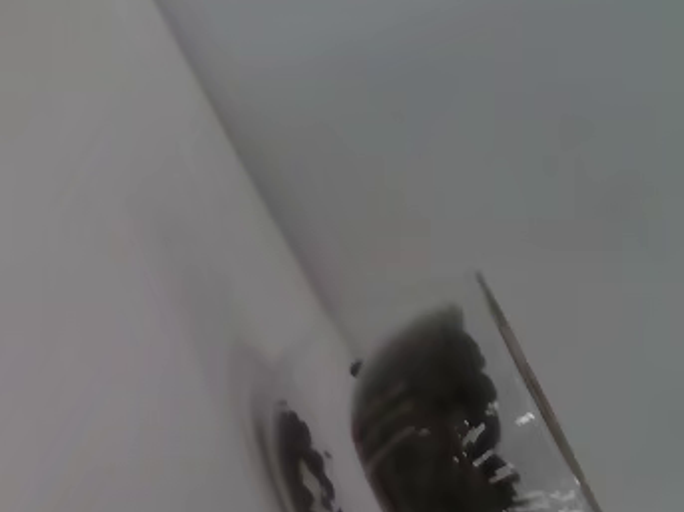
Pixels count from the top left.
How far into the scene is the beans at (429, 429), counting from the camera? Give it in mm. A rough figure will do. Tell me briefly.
Somewhere near 330 millimeters.
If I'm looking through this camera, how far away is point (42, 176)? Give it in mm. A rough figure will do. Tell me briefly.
277 millimeters or so.
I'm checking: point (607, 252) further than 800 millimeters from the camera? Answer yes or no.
No.
